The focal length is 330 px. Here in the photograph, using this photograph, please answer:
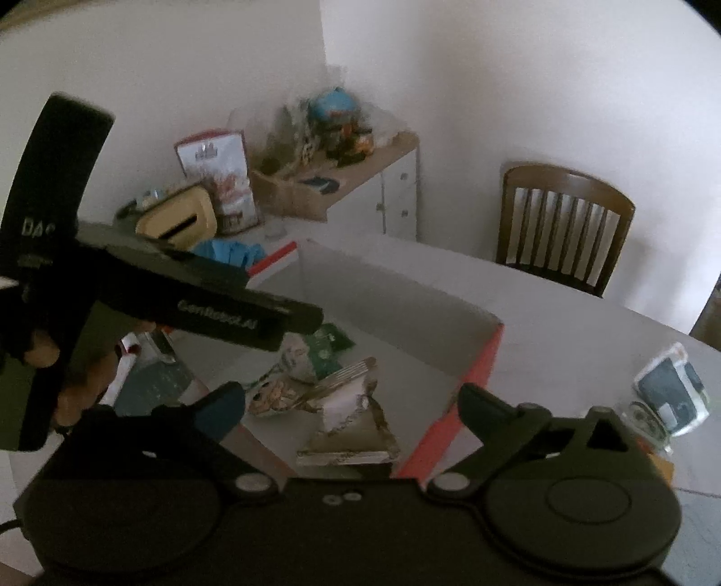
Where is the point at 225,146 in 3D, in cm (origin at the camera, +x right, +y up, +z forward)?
(-24.6, 31.1, 56.5)

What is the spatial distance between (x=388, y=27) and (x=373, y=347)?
1064 mm

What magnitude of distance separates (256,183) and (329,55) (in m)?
0.707

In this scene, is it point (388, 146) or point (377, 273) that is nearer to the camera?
point (377, 273)

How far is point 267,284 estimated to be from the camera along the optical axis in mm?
400

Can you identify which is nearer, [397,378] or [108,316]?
[108,316]

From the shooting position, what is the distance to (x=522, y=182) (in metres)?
0.870

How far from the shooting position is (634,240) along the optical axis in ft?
2.728

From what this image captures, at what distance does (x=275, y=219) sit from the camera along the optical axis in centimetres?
65.9

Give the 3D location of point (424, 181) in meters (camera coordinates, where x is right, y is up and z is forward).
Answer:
(0.261, 0.458, 1.149)

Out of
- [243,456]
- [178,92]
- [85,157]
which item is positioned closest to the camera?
[85,157]

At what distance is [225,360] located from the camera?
1.290 ft

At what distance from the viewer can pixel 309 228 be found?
66.9cm

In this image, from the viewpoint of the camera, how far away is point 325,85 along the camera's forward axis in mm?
1032

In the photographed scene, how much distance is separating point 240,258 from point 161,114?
43.6 centimetres

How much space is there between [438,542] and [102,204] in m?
0.779

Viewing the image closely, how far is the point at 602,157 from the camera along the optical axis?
0.753 m

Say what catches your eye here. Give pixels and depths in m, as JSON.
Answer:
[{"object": "silvery foil packet", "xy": [351, 423], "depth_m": 0.290}]
